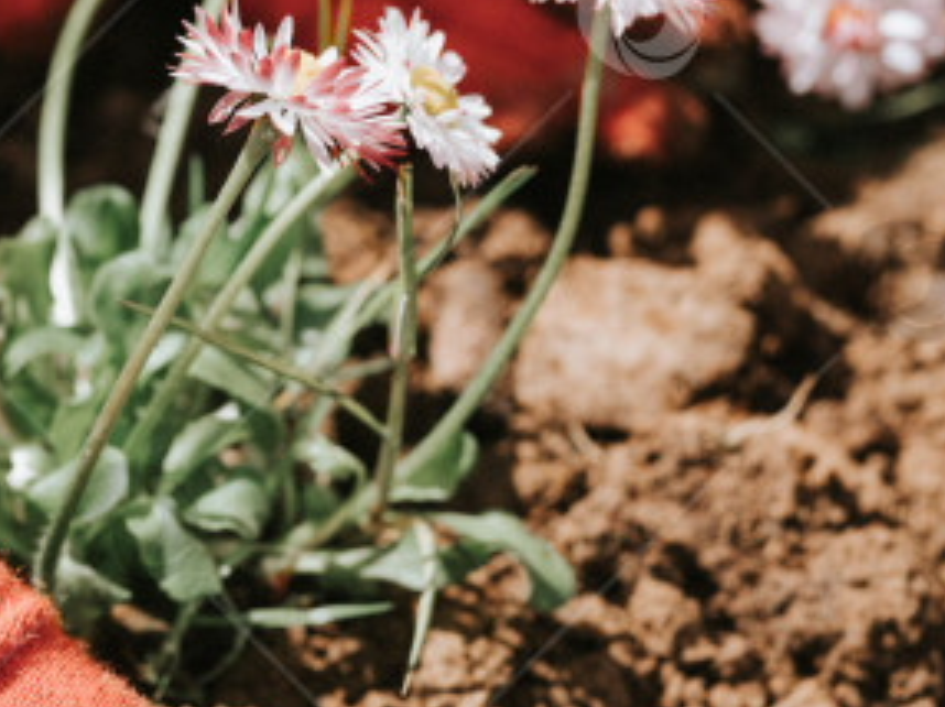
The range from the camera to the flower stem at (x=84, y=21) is 54.1 centimetres.
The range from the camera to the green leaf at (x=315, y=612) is 50.0 centimetres.
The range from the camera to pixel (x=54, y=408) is 52.4 centimetres.
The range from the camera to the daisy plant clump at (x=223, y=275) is 52.5 centimetres.
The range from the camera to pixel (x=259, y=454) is 52.0 centimetres.
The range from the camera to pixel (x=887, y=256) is 59.8 centimetres.
